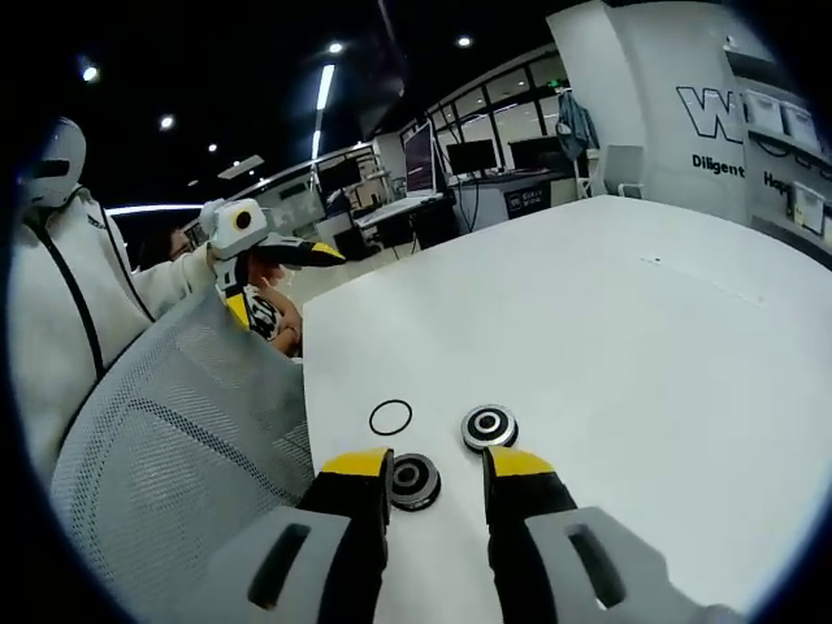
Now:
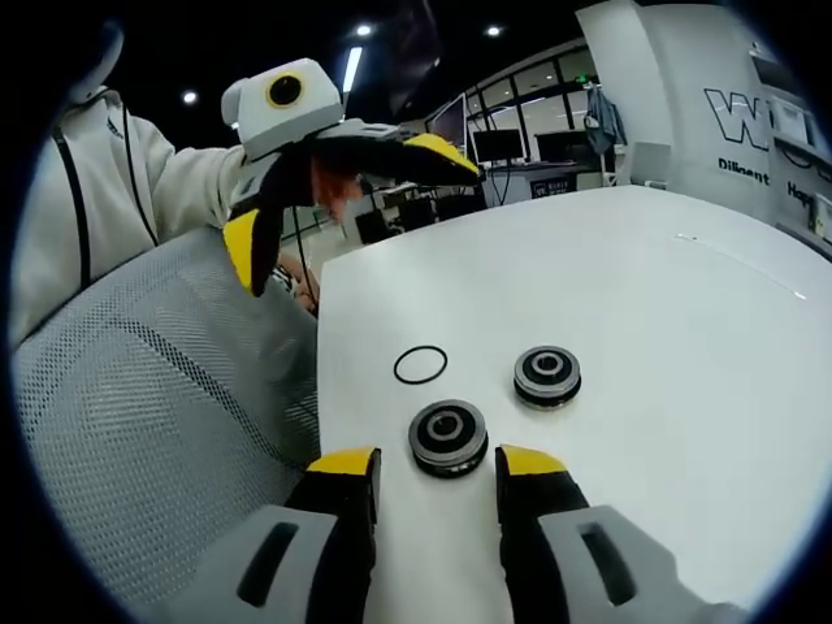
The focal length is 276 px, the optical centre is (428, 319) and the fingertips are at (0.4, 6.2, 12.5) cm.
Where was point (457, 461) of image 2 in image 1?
[416, 500]
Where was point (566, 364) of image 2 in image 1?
[502, 421]
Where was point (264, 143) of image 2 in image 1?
[231, 250]
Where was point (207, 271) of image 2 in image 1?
[200, 337]
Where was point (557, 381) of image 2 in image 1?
[495, 436]
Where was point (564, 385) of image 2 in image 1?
[502, 438]
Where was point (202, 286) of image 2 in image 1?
[198, 354]
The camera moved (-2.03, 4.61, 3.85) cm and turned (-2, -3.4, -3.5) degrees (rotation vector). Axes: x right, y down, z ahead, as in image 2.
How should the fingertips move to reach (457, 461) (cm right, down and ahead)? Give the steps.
Match in image 1: (416, 500)
Lens distortion: too large to triangulate
Depth by eye: about 12.3 cm
Right of the camera: about 1.4 cm
Down from the camera: about 7.0 cm
Offset = (right, down, depth) - fingertips = (1.4, 7.0, 12.3) - (0.4, 6.2, 12.5) = (1.0, 0.8, -0.2) cm
Between the fingers? yes
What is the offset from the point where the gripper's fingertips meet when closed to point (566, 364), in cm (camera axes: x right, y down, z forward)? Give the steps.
Match in image 1: (502, 421)
Lens distortion: too large to triangulate
Depth by eye: about 15.2 cm
Right of the camera: about 8.4 cm
Down from the camera: about 2.7 cm
Offset = (right, down, depth) - fingertips = (8.4, 2.7, 15.2) - (0.4, 6.2, 12.5) = (8.0, -3.5, 2.7) cm
Between the fingers? no
